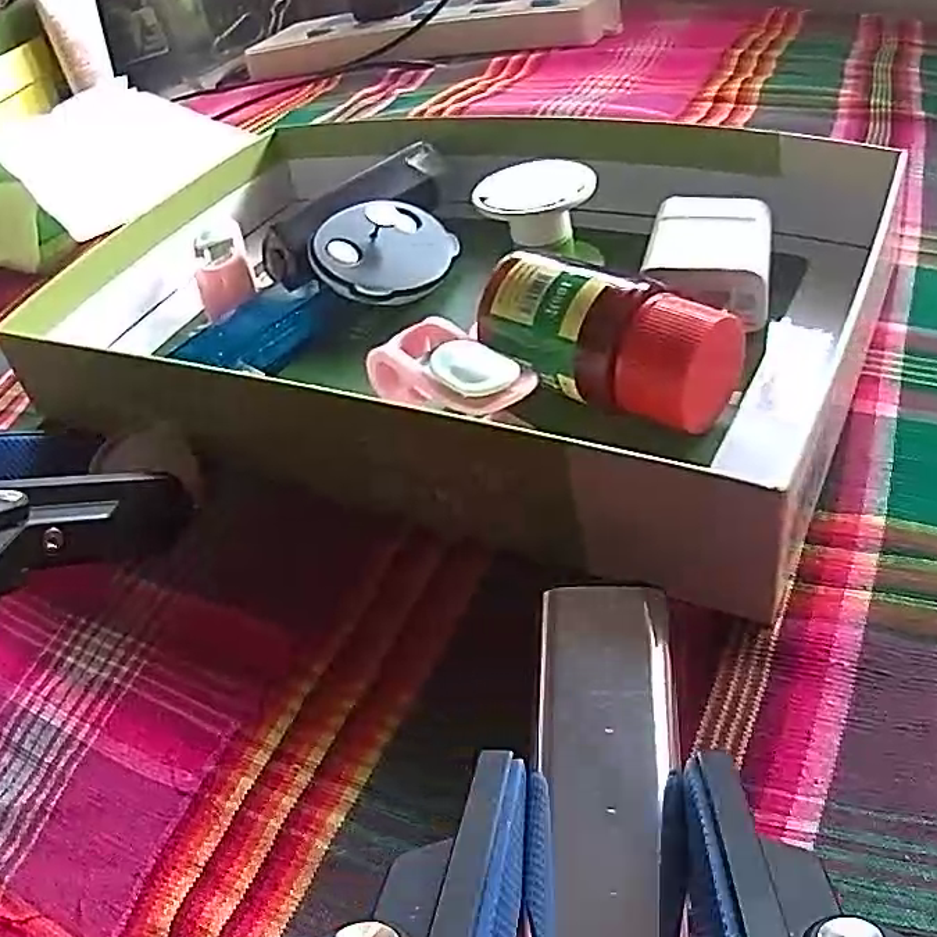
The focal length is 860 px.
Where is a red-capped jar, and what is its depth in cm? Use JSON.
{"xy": [603, 338], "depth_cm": 17.8}
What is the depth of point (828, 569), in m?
0.165
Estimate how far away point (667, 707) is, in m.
0.129
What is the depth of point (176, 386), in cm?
18.5
